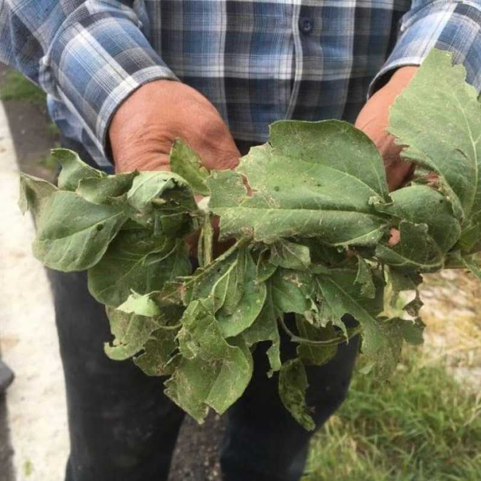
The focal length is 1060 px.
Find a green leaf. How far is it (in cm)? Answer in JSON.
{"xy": [312, 193], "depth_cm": 83.9}
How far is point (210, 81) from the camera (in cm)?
113.7
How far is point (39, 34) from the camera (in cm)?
110.1
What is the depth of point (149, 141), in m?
0.982
